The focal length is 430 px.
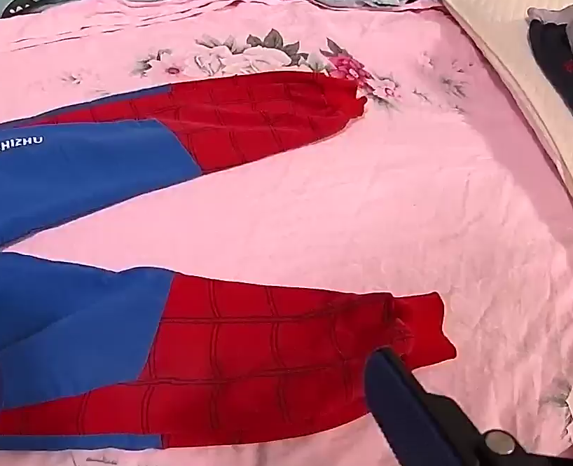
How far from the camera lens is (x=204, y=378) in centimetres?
28.9

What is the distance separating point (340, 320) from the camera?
1.084 ft

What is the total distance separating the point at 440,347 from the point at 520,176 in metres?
0.33

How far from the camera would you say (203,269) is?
357 millimetres

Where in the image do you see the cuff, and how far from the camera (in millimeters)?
[415,327], 312 millimeters

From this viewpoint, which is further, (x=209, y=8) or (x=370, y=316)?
(x=209, y=8)

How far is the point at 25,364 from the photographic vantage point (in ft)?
0.86

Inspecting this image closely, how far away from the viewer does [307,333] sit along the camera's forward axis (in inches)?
12.71

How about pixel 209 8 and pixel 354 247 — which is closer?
pixel 354 247

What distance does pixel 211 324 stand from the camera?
0.32m

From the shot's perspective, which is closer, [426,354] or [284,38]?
[426,354]

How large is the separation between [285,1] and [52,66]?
0.39 m

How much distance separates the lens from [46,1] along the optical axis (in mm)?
547

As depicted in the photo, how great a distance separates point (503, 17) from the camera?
60.3 cm

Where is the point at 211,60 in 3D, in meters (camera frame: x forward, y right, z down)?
(0.536, -0.092, -0.229)

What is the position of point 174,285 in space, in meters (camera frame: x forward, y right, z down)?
(0.334, -0.088, 0.042)

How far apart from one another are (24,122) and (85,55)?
0.506 ft

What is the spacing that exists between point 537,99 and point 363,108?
0.917 feet
